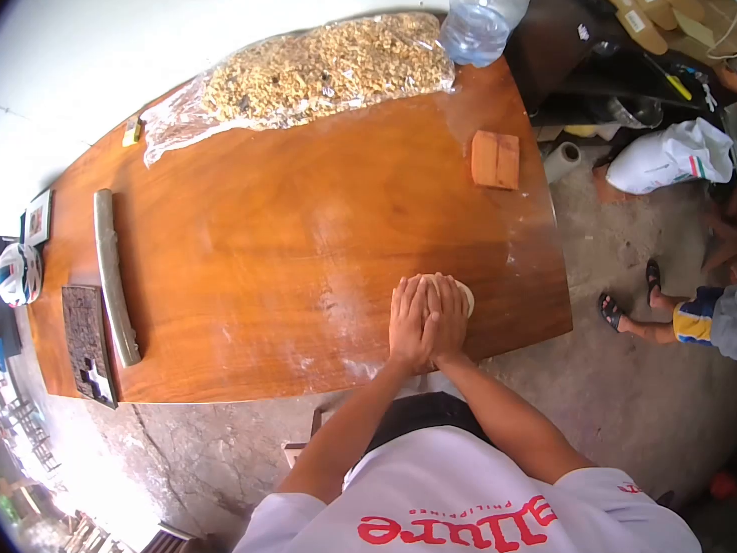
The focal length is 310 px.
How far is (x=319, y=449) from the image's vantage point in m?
0.393

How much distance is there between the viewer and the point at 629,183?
3.780ft

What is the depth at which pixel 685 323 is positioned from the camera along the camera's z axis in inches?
28.98

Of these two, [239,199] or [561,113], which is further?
[561,113]

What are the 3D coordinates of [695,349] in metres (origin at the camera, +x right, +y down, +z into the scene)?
(2.342, 0.570, 1.222)

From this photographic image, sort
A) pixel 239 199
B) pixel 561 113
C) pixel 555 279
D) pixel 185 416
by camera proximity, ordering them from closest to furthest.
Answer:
pixel 555 279 → pixel 239 199 → pixel 561 113 → pixel 185 416

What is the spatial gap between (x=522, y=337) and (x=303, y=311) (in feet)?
1.643

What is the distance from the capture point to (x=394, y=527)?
20.4cm

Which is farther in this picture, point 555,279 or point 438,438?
point 555,279

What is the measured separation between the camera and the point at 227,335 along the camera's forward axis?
0.685 meters

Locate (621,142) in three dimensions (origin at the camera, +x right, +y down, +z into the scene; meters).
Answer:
(1.346, -0.739, 1.129)

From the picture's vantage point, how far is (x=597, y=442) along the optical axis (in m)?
1.339

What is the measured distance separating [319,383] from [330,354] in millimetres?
76

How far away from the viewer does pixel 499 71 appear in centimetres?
60.0

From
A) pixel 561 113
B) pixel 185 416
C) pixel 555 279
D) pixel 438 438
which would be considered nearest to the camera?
pixel 438 438

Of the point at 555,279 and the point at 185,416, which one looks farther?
the point at 185,416

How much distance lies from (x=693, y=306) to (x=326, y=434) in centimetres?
144.6

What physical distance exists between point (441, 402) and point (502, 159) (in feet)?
1.730

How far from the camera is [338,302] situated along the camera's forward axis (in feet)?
2.166

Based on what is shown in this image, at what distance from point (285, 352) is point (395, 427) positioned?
0.320 meters

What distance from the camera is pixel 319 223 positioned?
66.9cm

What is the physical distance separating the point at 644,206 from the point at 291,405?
7.778 feet

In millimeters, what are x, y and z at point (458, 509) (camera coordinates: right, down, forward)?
(80, 235, 233)
